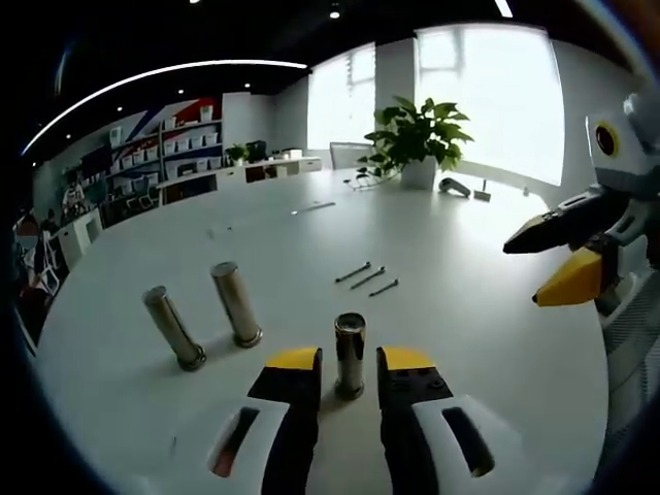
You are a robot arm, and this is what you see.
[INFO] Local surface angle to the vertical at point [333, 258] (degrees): 90
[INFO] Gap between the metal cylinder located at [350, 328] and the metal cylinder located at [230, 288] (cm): 7.2
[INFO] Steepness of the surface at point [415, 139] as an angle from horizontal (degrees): 63
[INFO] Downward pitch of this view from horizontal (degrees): 26
